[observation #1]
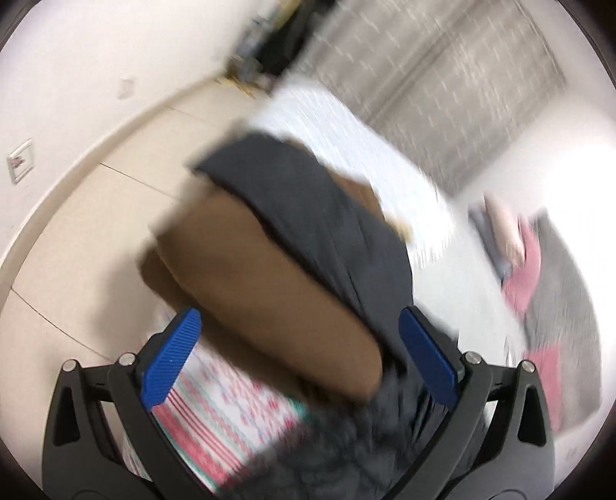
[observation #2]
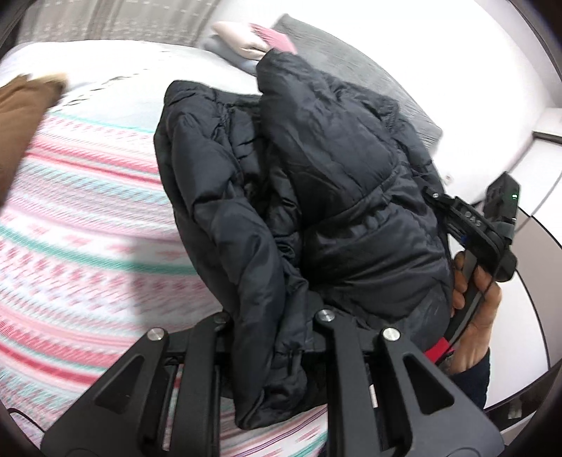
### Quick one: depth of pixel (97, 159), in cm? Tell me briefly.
26.2 cm or so.

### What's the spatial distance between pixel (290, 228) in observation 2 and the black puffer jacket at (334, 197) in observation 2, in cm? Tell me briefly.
Roughly 2.9 cm in a straight line.

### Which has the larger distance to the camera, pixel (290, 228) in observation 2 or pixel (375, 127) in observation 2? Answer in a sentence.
It would be pixel (375, 127) in observation 2.

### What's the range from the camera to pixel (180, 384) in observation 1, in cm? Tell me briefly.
About 16.5 cm.

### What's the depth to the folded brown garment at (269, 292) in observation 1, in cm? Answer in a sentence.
The depth is 17.3 cm.

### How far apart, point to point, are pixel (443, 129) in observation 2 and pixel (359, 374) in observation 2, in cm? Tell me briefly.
Looks like 201.4 cm.

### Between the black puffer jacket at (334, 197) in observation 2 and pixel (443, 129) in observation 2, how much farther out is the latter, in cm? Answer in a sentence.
That's about 114.3 cm.

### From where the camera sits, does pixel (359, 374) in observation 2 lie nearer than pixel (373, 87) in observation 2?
Yes.

